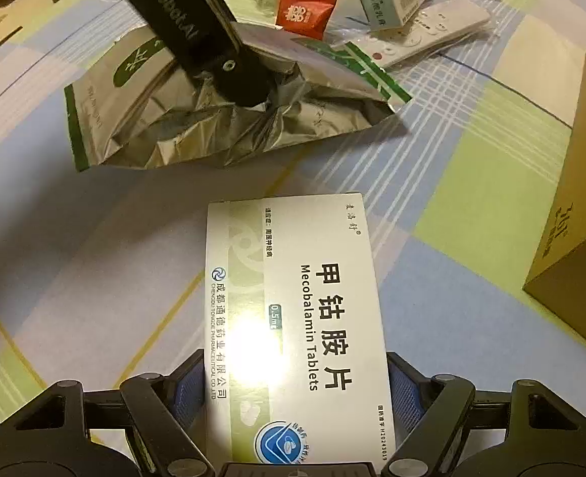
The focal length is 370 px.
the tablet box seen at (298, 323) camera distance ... 13.3 cm
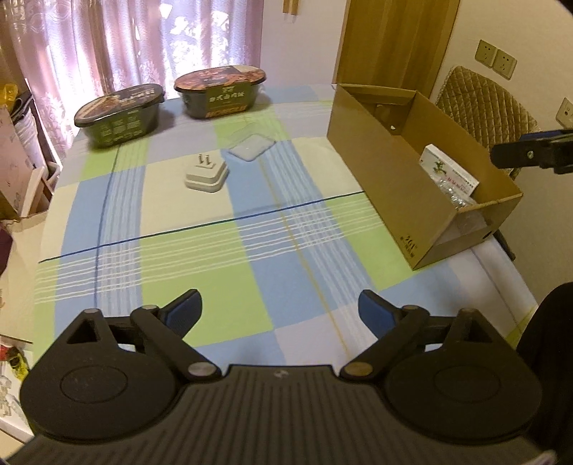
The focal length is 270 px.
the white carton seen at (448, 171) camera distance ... 41.9 cm
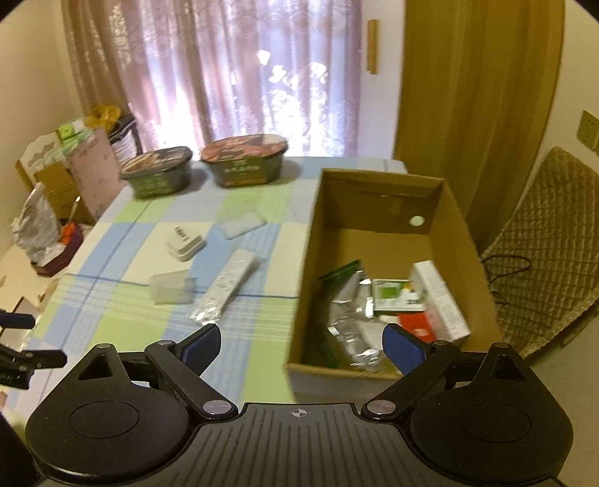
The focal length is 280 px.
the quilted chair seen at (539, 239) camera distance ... 55.7 cm
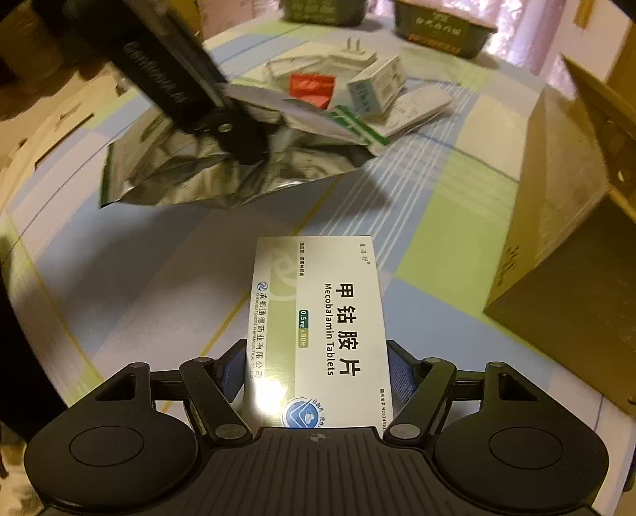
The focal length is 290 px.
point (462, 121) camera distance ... 28.2 cm
